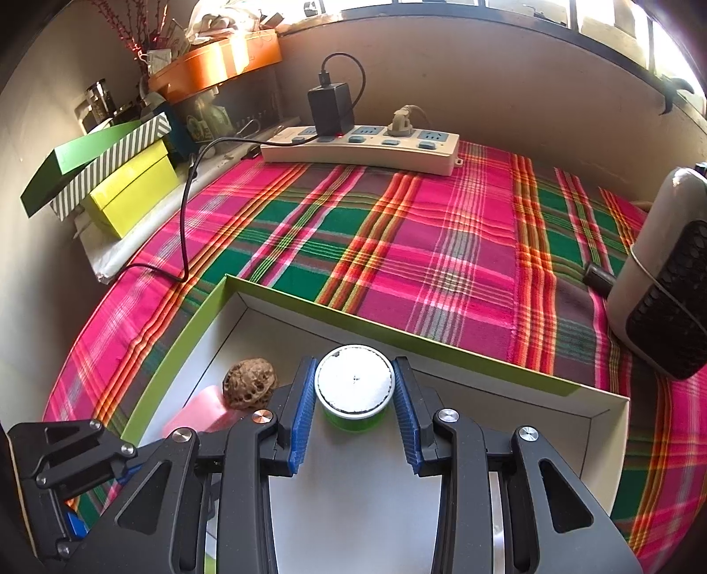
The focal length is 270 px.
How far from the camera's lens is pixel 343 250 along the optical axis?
201mm

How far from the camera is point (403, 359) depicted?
0.381ft

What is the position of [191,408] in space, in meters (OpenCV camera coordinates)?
(-0.084, 0.059, 0.116)

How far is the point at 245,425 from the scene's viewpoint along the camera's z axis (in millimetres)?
72

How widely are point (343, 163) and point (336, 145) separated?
24 mm

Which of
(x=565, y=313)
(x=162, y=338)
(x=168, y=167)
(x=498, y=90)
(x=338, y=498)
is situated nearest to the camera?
(x=338, y=498)

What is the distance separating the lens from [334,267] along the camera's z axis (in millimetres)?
192

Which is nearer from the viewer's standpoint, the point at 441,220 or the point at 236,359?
the point at 236,359

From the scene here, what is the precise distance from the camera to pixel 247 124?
1.350 feet

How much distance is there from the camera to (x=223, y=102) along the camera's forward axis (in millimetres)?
344

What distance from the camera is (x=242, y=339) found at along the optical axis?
0.544 ft

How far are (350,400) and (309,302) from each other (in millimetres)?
53

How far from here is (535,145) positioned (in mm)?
293

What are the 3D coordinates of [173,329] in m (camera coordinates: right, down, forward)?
(-0.141, 0.026, 0.182)

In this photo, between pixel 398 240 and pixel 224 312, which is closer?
pixel 224 312

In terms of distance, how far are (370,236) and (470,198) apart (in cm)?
10.9

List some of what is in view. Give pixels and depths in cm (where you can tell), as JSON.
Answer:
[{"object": "power strip", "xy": [360, 150], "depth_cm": 27.2}, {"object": "tray", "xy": [610, 446]}, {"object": "heater", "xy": [663, 283]}, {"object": "black cable", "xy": [182, 229]}]

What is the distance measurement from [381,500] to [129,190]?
46.9 cm
